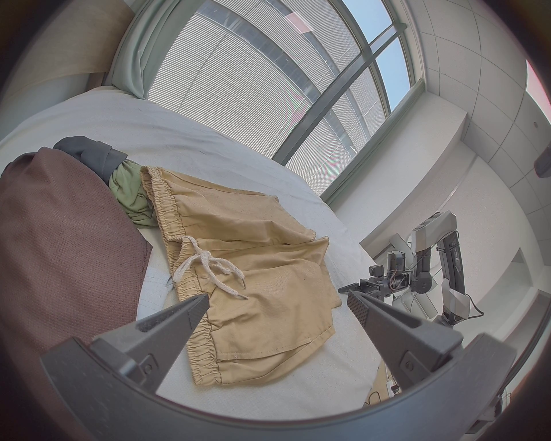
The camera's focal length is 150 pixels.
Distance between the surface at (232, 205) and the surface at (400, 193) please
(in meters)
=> 2.07
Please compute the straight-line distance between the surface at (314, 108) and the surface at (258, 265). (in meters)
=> 1.57
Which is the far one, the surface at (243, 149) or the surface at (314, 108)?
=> surface at (314, 108)
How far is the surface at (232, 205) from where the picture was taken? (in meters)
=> 0.36
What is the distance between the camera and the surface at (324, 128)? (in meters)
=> 1.39
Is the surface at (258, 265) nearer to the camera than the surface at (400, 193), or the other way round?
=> surface at (258, 265)
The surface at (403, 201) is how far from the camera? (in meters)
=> 1.54
